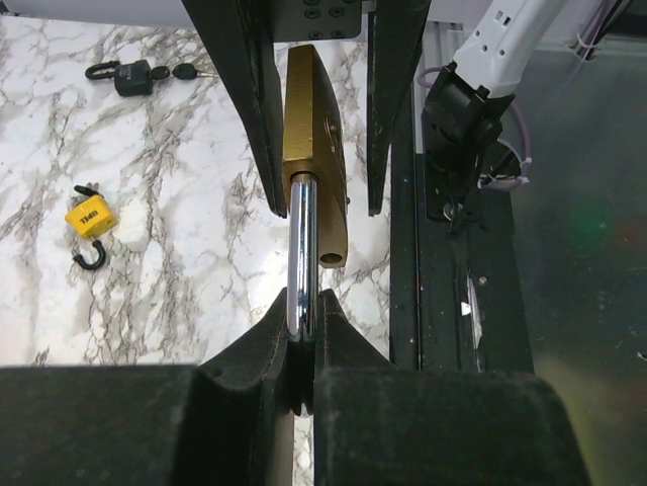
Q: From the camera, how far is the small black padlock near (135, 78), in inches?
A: I'd estimate 23.2 in.
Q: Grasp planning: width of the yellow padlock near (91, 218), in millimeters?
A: I'd say 45 mm.
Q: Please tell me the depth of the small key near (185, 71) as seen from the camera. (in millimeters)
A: The camera is 615 mm from the small key near (185, 71).
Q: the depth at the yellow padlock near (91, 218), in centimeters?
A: Close to 47.7 cm.
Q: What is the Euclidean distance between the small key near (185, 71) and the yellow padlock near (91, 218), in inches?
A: roughly 11.2 in
